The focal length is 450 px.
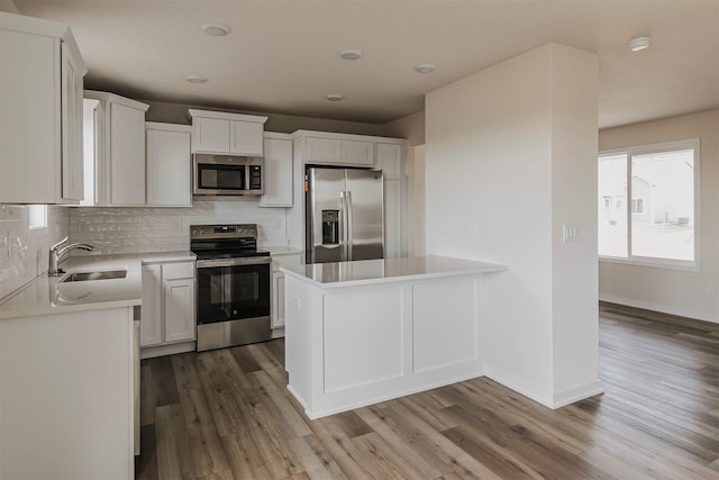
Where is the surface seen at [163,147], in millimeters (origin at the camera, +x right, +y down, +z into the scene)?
(-1881, -884, 4297)

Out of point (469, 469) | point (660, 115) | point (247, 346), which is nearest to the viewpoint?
point (469, 469)

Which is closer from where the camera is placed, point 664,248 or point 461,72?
point 461,72

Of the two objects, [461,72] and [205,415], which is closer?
[205,415]

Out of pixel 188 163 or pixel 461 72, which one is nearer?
pixel 461 72

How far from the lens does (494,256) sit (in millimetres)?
3408

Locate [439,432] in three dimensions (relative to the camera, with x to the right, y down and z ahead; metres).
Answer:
(0.47, 1.12, 2.61)

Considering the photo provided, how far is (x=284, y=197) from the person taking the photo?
4.88 metres

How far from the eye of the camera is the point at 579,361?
3109mm

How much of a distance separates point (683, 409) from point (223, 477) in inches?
112

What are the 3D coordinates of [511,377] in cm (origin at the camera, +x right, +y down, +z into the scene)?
(111, 100, 328)

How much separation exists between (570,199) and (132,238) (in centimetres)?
396

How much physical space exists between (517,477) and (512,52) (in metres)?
2.63

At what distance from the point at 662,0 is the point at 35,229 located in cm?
383

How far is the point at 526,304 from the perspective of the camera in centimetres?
316

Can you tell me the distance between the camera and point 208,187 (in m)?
4.45

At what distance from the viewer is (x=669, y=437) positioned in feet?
8.34

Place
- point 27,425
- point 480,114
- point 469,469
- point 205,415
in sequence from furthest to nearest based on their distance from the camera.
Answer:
point 480,114 → point 205,415 → point 469,469 → point 27,425

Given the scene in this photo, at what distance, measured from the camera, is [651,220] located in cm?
578

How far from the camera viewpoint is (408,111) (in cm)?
507

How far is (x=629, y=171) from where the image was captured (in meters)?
5.96

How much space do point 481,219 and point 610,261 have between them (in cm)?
373

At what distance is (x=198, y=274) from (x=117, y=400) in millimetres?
2215
